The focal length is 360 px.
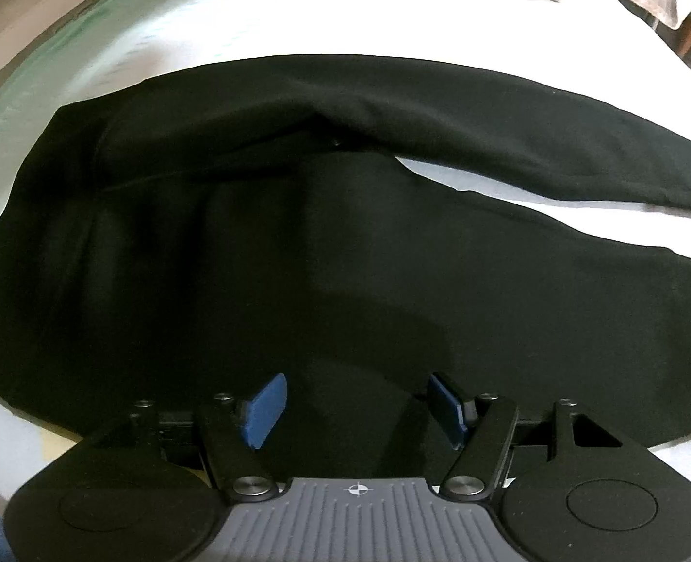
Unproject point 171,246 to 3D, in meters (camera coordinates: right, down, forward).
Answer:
(-0.098, -0.020, 0.187)

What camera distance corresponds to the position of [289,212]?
191mm

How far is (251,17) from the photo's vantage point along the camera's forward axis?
330mm

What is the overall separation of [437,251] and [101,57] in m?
0.497

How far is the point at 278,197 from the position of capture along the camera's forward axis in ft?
0.646

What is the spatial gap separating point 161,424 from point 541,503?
0.093 m

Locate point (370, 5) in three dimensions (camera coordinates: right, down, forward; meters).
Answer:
(0.026, -0.326, 0.334)

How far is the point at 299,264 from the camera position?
178 millimetres

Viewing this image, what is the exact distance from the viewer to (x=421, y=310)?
0.171 metres

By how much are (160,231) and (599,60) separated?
494 mm

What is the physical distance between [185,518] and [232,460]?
21 mm

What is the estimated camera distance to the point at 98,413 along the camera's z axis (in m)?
0.142

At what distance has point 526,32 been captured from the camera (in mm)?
314

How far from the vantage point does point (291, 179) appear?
201mm

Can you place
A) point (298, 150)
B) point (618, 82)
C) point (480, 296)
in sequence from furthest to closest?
point (618, 82)
point (298, 150)
point (480, 296)

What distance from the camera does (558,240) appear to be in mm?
181

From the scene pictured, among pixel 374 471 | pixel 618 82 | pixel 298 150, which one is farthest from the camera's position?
pixel 618 82

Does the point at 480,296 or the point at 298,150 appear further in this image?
the point at 298,150

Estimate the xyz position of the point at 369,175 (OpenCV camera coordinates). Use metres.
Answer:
(0.013, -0.059, 0.197)

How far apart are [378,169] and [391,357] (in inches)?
4.19

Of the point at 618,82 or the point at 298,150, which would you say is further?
the point at 618,82

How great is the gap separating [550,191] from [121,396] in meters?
0.264

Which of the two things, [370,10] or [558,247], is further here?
[370,10]
